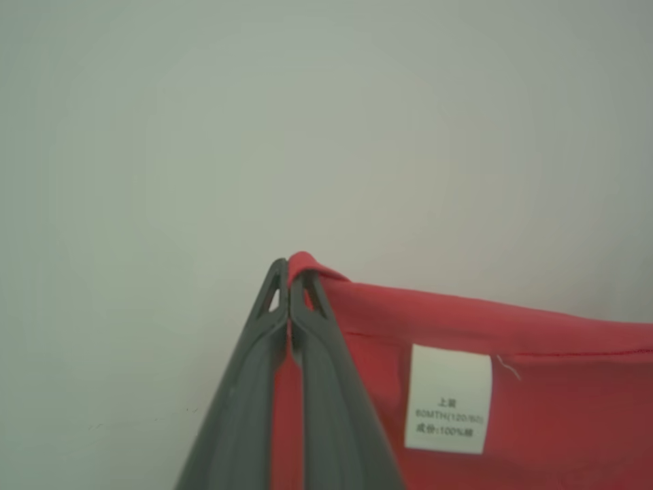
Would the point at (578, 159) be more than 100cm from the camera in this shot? no
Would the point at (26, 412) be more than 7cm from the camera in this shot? yes
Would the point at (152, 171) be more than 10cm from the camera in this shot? yes
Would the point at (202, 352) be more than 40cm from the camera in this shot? no
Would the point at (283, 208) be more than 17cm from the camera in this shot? yes
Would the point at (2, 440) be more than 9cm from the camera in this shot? yes
